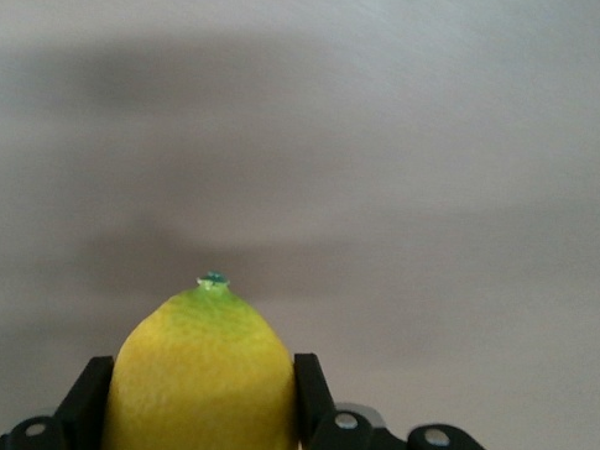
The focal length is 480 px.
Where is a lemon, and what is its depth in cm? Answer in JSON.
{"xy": [201, 406], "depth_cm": 11.6}
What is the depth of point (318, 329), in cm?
24.8
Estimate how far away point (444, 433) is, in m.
0.104
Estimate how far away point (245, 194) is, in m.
0.230
